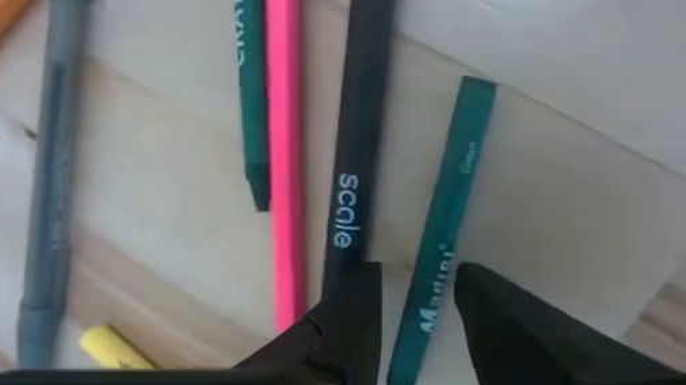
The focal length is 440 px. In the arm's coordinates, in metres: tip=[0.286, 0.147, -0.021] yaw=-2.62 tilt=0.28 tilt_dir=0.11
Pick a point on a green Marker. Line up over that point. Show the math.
Green Marker: at (439, 240)
Where the gripper would land: (426, 278)
Offset right in the image ≈ 0.004 m
Offset up in the image ≈ 0.013 m
Image right, in the arm's axes = (cos(yaw), sin(yaw)) = (cos(-2.62), sin(-2.62)) = (-0.867, -0.498)
Image up, in the arm's axes = (-sin(yaw), cos(yaw)) = (0.498, -0.867)
Move = offset right * image right + offset up * image up = 0.004 * (-0.867, -0.498) + 0.013 * (0.498, -0.867) = (0.003, -0.013) m
Target = tip + move = (0.286, 0.147) + (0.003, -0.013) = (0.289, 0.134) m
Length of the move = sqrt(0.003^2 + (-0.013)^2) = 0.013 m
Lined up to begin with (within 0.02 m)? 0.013 < 0.02, so yes
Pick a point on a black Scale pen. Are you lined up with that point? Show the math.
Black Scale pen: at (359, 118)
Where the gripper would land: (426, 278)
Offset right in the image ≈ -0.014 m
Offset up in the image ≈ 0.039 m
Image right, in the arm's axes = (cos(yaw), sin(yaw)) = (cos(-2.62), sin(-2.62)) = (-0.867, -0.498)
Image up, in the arm's axes = (-sin(yaw), cos(yaw)) = (0.498, -0.867)
Move = offset right * image right + offset up * image up = -0.014 * (-0.867, -0.498) + 0.039 * (0.498, -0.867) = (0.032, -0.027) m
Target = tip + move = (0.286, 0.147) + (0.032, -0.027) = (0.318, 0.120) m
Length of the move = sqrt(0.032^2 + (-0.027)^2) = 0.042 m
Lined up (within 0.02 m)? 0.042 >= 0.02, so no
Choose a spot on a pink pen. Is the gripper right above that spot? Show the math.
Pink pen: at (282, 133)
Where the gripper would land: (426, 278)
Offset right in the image ≈ -0.032 m
Offset up in the image ≈ 0.036 m
Image right, in the arm's axes = (cos(yaw), sin(yaw)) = (cos(-2.62), sin(-2.62)) = (-0.867, -0.498)
Image up, in the arm's axes = (-sin(yaw), cos(yaw)) = (0.498, -0.867)
Move = offset right * image right + offset up * image up = -0.032 * (-0.867, -0.498) + 0.036 * (0.498, -0.867) = (0.046, -0.015) m
Target = tip + move = (0.286, 0.147) + (0.046, -0.015) = (0.332, 0.132) m
Length of the move = sqrt(0.046^2 + (-0.015)^2) = 0.048 m
Lined up (within 0.02 m)? 0.048 >= 0.02, so no
